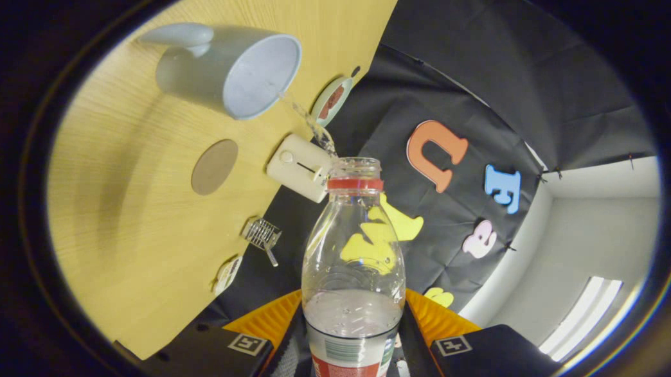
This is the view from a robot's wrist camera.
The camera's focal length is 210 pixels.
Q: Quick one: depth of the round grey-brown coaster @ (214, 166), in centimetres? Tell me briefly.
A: The range from the camera to the round grey-brown coaster @ (214, 166) is 27.4 centimetres.
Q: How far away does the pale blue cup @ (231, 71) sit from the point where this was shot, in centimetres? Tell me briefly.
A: From where the picture was taken, the pale blue cup @ (231, 71) is about 8.5 centimetres away.
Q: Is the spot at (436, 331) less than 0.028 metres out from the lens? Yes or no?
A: no
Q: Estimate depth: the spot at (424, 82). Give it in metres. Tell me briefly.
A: Relative to the camera, the spot at (424, 82) sits at a depth of 0.821 metres.
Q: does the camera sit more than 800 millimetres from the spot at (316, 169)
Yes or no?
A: no
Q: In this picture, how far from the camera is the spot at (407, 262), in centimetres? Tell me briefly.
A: The spot at (407, 262) lies at roughly 90.3 centimetres from the camera.
